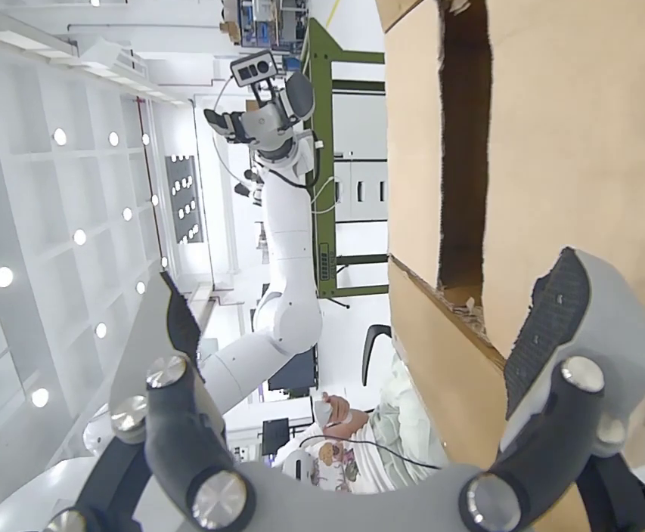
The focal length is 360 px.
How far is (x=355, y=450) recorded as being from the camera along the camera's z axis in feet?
3.10

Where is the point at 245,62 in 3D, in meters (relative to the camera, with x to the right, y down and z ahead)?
(-0.119, -0.304, 0.539)

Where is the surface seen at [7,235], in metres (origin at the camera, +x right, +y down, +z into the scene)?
(-3.751, -0.365, 4.551)

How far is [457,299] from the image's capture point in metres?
0.27

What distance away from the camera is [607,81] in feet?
0.36

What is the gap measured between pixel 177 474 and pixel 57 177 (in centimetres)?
641.0

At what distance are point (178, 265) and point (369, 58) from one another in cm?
699.2

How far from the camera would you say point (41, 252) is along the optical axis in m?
4.97

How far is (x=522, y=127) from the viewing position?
0.17 m

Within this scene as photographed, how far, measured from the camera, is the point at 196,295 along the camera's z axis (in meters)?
7.21

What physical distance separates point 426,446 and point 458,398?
0.56 meters

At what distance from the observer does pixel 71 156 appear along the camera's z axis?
543.6cm

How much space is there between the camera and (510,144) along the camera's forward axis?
0.581 feet

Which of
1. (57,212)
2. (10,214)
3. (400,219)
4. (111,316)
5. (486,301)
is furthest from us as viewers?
(111,316)

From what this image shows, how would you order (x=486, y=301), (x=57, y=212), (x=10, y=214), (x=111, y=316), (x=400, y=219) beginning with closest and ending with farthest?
(x=486, y=301)
(x=400, y=219)
(x=10, y=214)
(x=57, y=212)
(x=111, y=316)

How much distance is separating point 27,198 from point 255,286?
11.334ft

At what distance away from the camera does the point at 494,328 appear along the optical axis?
21.3cm

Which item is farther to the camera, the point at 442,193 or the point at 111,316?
the point at 111,316

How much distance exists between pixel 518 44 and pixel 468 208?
0.12 meters

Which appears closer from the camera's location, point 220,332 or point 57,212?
point 57,212

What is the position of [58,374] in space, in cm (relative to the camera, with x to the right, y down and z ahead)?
(-353.2, 144.5, 514.4)

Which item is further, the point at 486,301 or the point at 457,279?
the point at 457,279

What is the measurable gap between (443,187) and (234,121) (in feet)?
1.18
